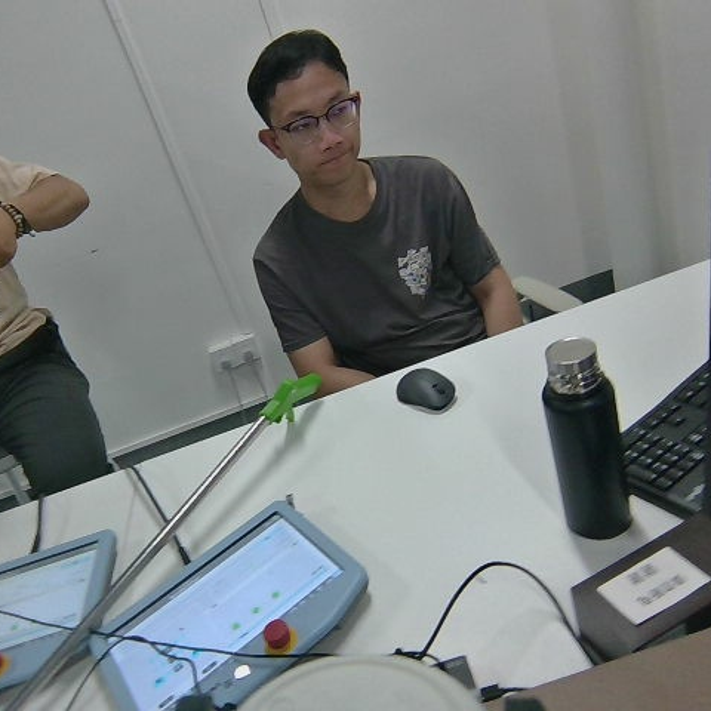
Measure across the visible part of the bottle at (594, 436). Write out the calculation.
Physical span ≈ 6.5 cm
Endpoints: (552, 443), (619, 433)
Apparent span = √((619 - 552)² + (443 - 433)²) = 68 px
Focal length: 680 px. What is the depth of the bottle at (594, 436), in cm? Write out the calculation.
Depth = focal length · physical span / apparent span = 680 · 6.5 / 68 = 65.0 cm
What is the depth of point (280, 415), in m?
1.070
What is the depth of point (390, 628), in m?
0.740
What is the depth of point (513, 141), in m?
2.286
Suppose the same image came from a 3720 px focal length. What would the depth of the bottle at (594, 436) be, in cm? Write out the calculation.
Depth = focal length · physical span / apparent span = 3720 · 6.5 / 68 = 355.6 cm
